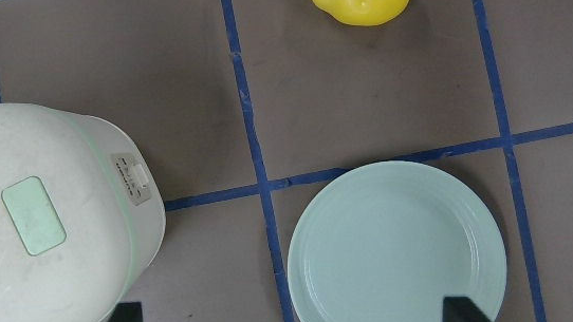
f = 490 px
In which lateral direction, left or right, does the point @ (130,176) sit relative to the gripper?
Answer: Left.
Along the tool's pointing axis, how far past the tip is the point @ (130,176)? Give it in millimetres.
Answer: About 225 millimetres.
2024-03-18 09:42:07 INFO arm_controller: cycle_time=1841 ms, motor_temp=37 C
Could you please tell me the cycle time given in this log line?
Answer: 1841 ms
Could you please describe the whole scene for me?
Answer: A dark, brownish-grey surface is divided by crossing blue lines. A round, pale plate lies at the lower right, and a rounded white object with a pale green panel is at the left. Part of a shiny yellow object shows at the top edge.
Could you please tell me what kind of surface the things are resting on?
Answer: A dark surface with blue grid lines
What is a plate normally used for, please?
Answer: A plate is normally used for serving or holding food.
